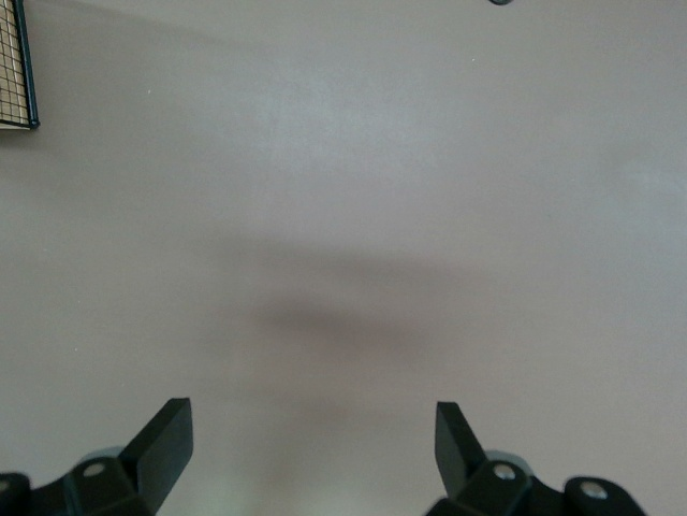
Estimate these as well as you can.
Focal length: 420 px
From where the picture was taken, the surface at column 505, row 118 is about 51.5 cm away.
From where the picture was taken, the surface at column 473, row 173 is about 52.7 cm away.
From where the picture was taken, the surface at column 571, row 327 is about 57.0 cm away.
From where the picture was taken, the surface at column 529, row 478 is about 10.1 cm away.
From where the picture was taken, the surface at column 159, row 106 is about 50.5 cm away.
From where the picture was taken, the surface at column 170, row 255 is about 54.0 cm away.
